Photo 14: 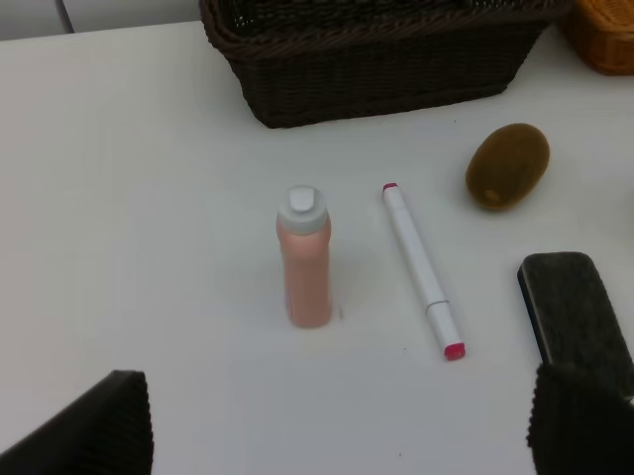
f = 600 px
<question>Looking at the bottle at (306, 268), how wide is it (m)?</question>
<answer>~0.030 m</answer>
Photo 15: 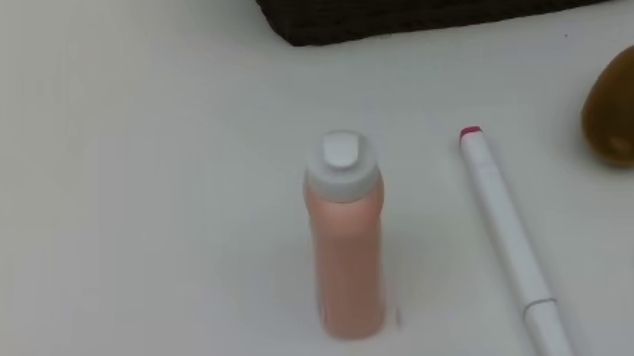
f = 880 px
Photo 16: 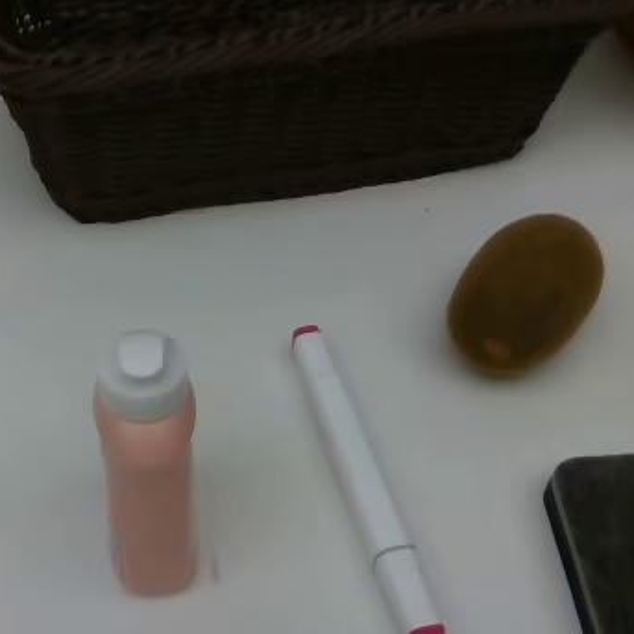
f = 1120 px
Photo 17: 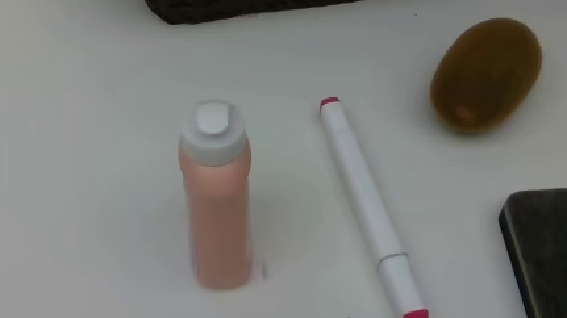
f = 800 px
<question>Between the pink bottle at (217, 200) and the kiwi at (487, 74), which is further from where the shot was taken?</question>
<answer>the kiwi</answer>
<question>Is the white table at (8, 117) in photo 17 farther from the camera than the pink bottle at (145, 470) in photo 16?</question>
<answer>yep</answer>
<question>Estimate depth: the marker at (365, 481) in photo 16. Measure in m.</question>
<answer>~0.444 m</answer>
